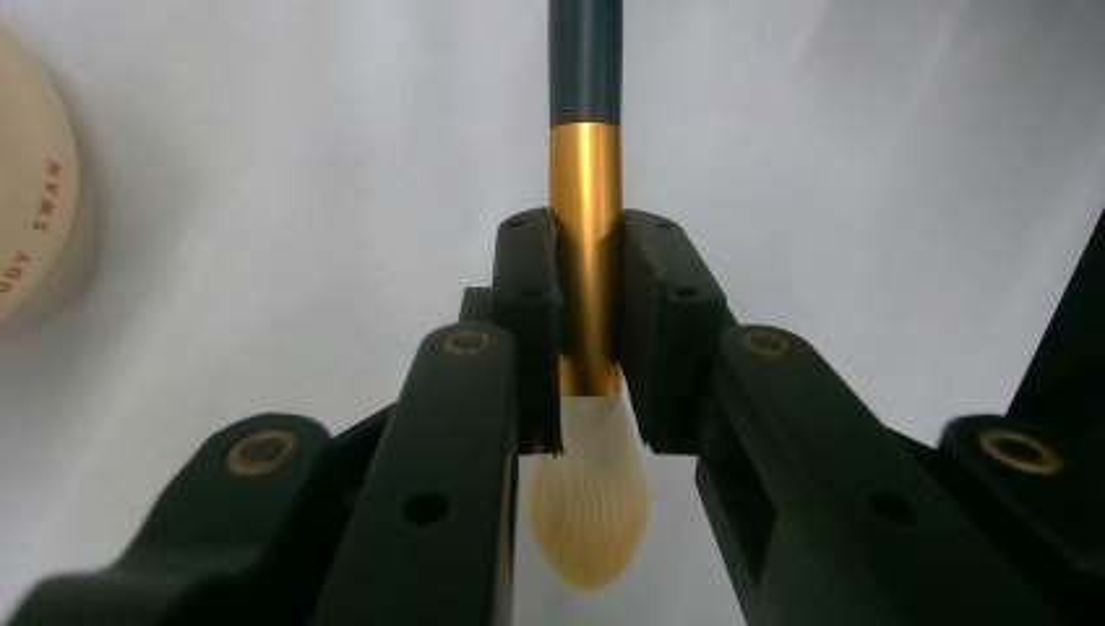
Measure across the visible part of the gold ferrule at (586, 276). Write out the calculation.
Physical size ≈ 4.9 cm
Endpoints: (586, 123), (586, 395)
Size in the image = 395 − 123 = 272 px
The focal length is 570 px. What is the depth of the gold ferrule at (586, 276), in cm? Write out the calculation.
Distance = focal length × physical size ÷ size in the image = 570 × 4.9 ÷ 272 = 10.3 cm
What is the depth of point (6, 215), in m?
0.131
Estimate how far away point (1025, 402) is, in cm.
19.6
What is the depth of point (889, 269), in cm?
19.0
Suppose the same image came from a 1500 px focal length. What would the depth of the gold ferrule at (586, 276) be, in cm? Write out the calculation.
Distance = focal length × physical size ÷ size in the image = 1500 × 4.9 ÷ 272 = 27.0 cm
